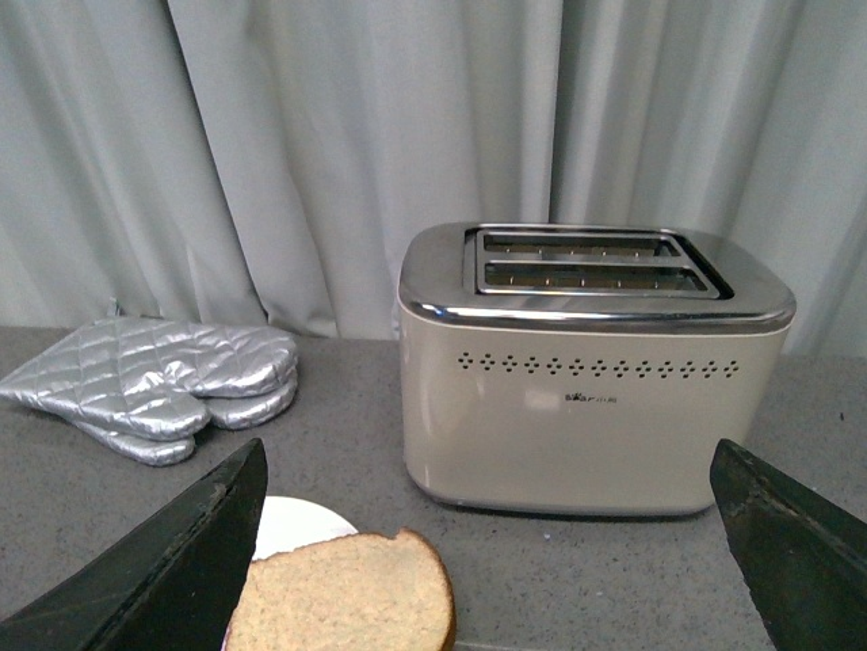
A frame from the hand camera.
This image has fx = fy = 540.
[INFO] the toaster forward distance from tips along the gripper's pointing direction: 195 millimetres
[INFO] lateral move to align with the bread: 54 millimetres left
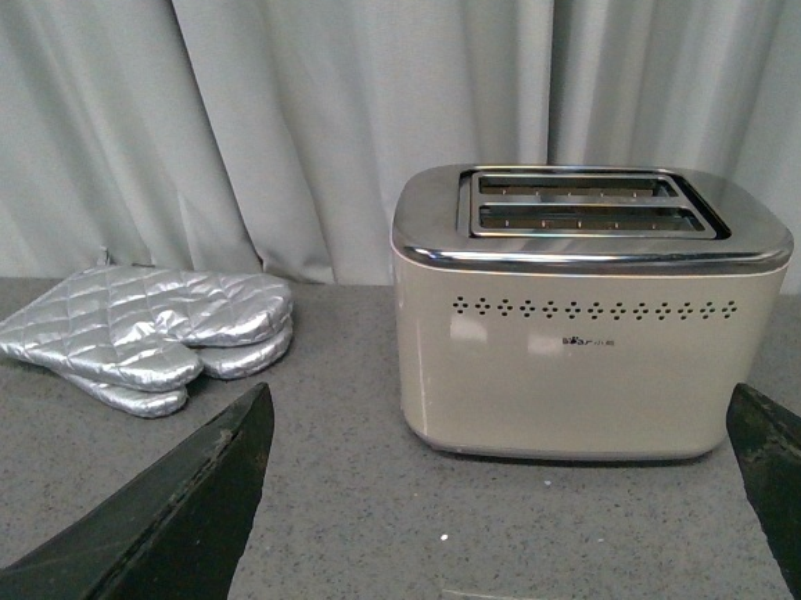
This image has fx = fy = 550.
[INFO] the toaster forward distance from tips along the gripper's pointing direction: 197 millimetres
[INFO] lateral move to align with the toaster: 74 millimetres right
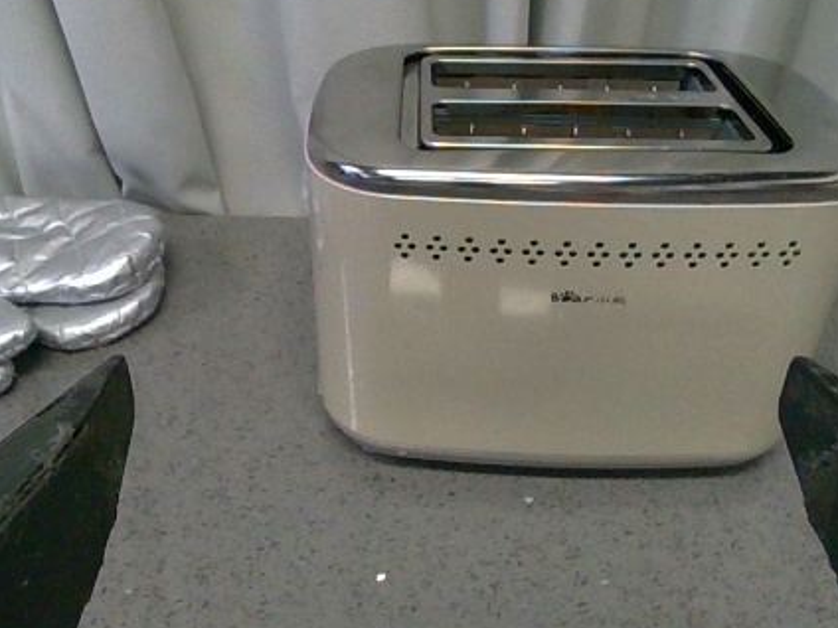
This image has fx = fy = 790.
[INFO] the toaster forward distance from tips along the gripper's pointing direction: 196 millimetres
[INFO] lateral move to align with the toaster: 77 millimetres right
